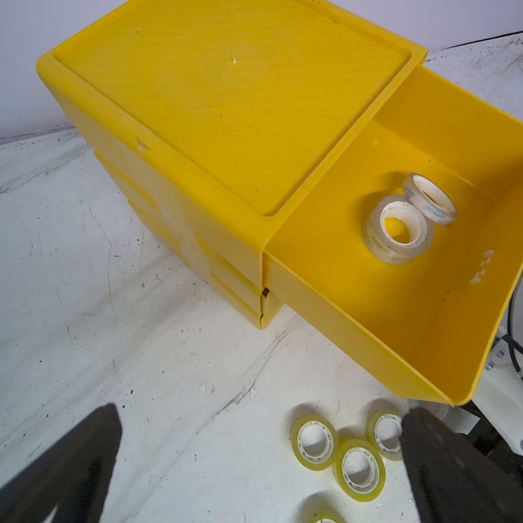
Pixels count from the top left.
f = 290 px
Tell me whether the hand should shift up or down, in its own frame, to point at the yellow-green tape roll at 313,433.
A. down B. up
A

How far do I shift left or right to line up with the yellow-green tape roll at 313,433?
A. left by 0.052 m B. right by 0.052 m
B

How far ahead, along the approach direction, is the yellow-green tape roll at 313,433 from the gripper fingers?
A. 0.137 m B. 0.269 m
A

